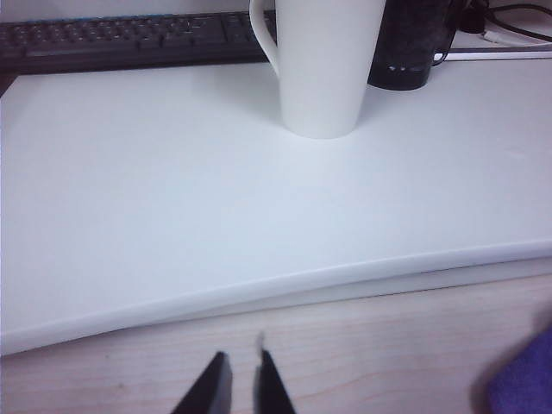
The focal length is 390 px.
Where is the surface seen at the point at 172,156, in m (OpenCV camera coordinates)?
(-0.088, -0.041, 0.312)

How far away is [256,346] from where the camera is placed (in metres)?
0.245

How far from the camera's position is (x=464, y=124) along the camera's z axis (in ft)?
1.188

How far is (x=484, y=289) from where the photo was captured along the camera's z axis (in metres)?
0.285

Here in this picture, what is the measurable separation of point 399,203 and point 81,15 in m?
0.488

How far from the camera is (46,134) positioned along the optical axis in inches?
13.05

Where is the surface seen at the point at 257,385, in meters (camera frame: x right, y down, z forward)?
(-0.015, 0.103, 0.228)

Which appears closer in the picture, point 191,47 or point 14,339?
point 14,339

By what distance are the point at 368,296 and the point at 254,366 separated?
0.091m

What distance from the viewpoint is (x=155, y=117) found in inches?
14.08

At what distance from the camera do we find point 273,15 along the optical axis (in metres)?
0.514

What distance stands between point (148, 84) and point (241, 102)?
10.4 cm

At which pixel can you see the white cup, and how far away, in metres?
[318,64], 0.293 metres

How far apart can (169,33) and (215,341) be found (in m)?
0.367

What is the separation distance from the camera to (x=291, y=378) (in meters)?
0.232

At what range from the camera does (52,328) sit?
197mm

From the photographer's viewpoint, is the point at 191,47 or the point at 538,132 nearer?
the point at 538,132

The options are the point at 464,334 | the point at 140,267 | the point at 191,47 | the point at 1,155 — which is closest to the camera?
the point at 140,267
